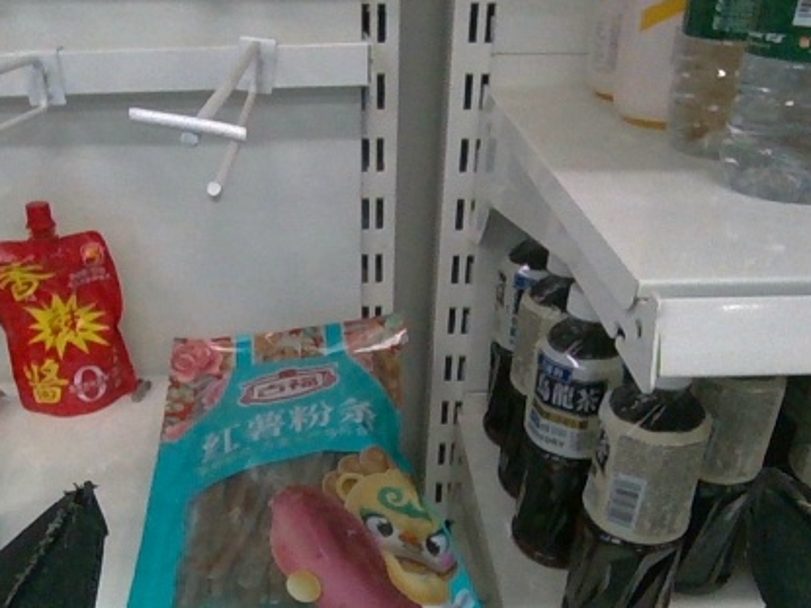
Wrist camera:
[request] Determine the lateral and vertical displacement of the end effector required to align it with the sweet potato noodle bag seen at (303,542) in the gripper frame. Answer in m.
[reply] 0.033 to the left, 0.254 down
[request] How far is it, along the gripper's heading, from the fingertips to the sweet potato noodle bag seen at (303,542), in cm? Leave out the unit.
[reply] 25.1
